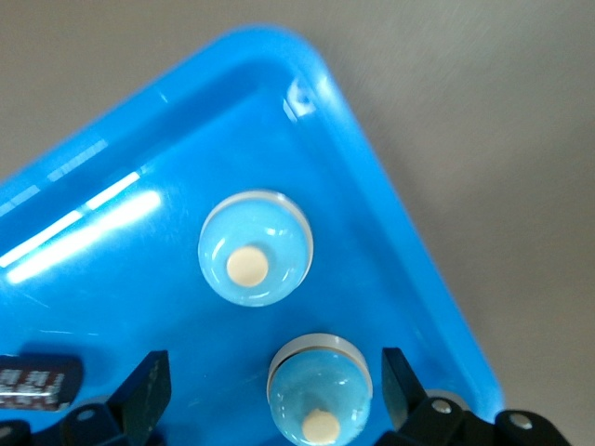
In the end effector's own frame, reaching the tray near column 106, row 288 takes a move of eleven centimetres left, one centimetre up and six centimetres forward.
